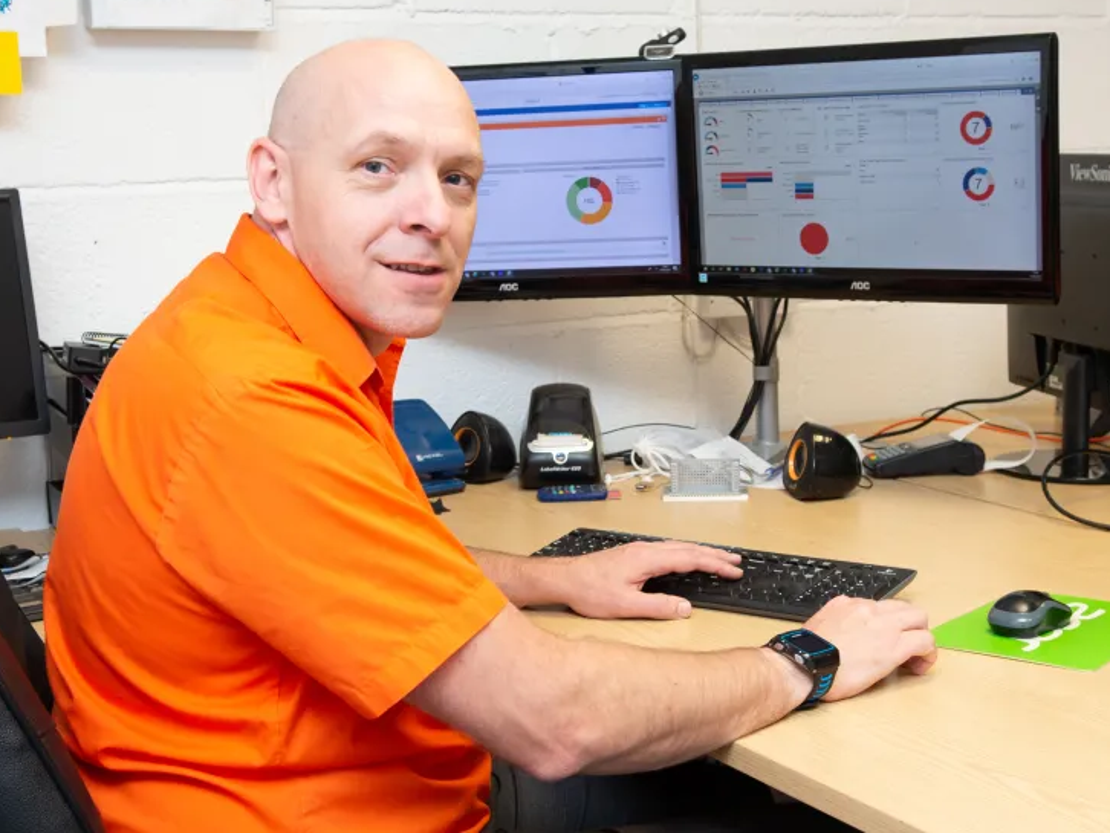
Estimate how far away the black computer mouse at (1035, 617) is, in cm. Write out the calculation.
Edge pixels: (987, 615), (1072, 615)
Actual size ≈ 8.4 cm
Size in the image = 1072 - 987 = 85 px
Focal length ≈ 1480 px
Distance = focal length · actual size / size in the image = 1480 · 8.4 / 85 = 146.3 cm
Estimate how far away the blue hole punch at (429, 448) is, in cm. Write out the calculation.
Edge pixels: (405, 399), (454, 493)
Actual size ≈ 15.7 cm
Size in the image = √((454 - 405)² + (493 - 399)²) = 106 px
Distance = focal length · actual size / size in the image = 1480 · 15.7 / 106 = 219.2 cm
